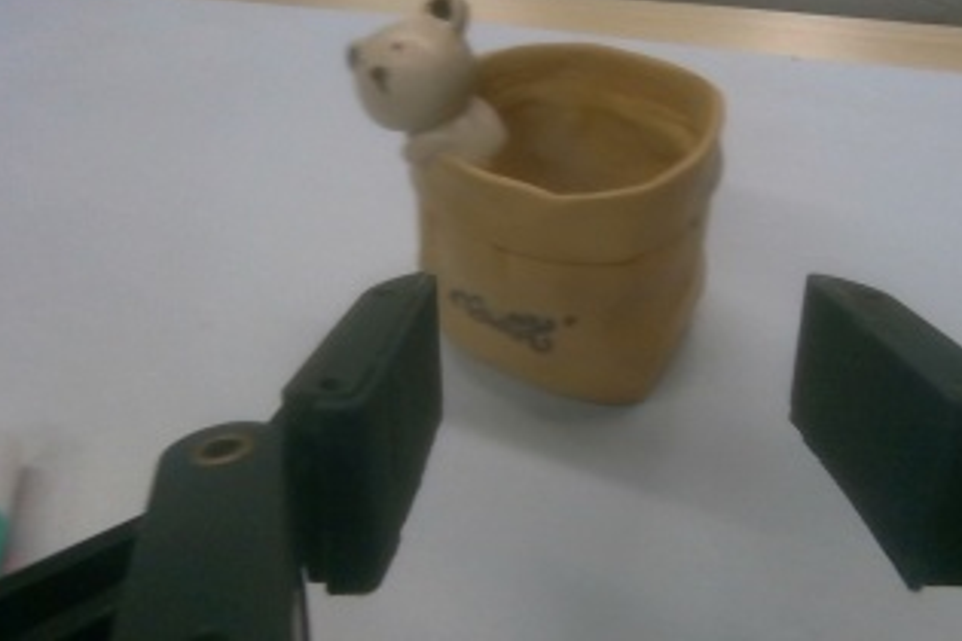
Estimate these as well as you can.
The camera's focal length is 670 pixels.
[request] For my lab report, what is the width of the cup at [584, 215]?
[reply] Just about 0.071 metres.
